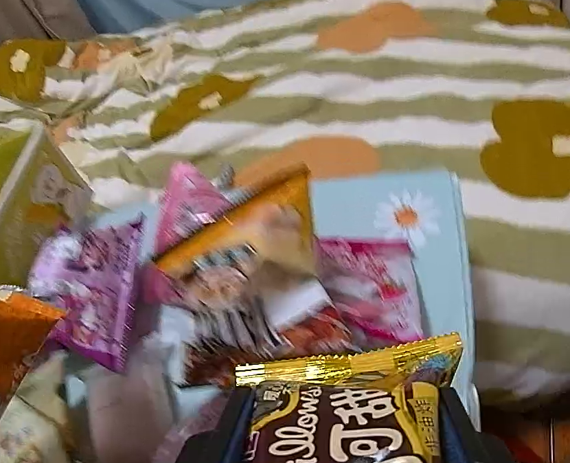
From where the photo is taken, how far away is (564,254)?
45.8cm

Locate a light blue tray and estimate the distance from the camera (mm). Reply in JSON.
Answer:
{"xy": [444, 264], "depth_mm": 294}

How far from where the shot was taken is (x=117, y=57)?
109.7 centimetres

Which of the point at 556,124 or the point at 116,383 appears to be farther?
the point at 556,124

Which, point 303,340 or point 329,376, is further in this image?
point 303,340

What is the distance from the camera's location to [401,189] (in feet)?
1.148

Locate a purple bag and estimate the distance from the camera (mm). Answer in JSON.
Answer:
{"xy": [94, 298], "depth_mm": 293}

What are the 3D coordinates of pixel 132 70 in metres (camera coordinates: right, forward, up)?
(-0.427, 1.058, 0.453)

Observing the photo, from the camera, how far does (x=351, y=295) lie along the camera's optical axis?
260mm

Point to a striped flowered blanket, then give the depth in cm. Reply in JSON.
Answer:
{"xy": [341, 85], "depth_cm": 77.5}

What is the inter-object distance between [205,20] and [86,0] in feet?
2.362

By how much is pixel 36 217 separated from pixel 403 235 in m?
0.350

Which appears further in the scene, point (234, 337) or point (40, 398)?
point (40, 398)

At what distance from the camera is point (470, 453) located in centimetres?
7.3

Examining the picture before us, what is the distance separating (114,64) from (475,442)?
4.104ft

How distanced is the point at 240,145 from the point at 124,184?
232 mm

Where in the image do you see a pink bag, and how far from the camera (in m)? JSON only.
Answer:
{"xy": [190, 209], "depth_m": 0.295}

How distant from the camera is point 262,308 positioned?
0.726ft

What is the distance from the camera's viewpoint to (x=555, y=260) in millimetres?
461

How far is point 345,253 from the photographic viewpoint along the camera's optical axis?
0.288 metres

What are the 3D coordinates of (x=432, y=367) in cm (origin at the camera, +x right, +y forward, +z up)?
(4.5, 11.8, -4.1)
